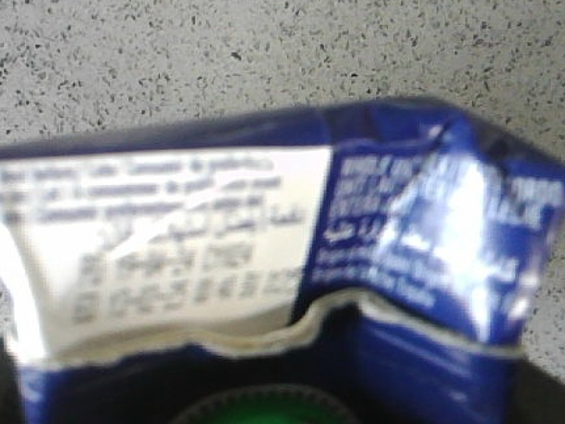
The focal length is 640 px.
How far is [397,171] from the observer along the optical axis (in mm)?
78

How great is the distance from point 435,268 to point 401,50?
230mm

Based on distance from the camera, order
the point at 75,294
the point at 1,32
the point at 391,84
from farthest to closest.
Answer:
the point at 391,84 → the point at 1,32 → the point at 75,294

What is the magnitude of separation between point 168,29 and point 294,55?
5.7cm

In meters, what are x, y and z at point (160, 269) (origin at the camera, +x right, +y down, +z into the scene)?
(-0.014, 0.006, 0.072)

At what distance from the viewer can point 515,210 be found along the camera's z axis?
0.07 meters

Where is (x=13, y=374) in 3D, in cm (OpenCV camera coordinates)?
(-3.5, 2.1, 8.4)

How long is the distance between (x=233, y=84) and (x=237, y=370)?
21.2 cm

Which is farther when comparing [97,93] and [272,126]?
[97,93]

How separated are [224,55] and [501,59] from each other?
12.8cm

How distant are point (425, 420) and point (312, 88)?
216 mm

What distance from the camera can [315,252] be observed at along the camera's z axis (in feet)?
0.26

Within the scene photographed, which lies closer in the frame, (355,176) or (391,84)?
(355,176)

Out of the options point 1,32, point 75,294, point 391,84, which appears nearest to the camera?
point 75,294

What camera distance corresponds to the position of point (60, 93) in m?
0.26

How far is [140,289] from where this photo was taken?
0.234 ft

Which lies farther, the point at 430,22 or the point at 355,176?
the point at 430,22

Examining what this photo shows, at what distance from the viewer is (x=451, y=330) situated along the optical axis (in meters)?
0.08

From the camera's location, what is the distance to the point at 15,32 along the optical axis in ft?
0.86

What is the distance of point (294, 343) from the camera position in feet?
0.27

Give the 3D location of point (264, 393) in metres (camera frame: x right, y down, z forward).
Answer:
(-0.002, 0.022, 0.080)

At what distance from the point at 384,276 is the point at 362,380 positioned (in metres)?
0.01

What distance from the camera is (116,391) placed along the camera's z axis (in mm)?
74
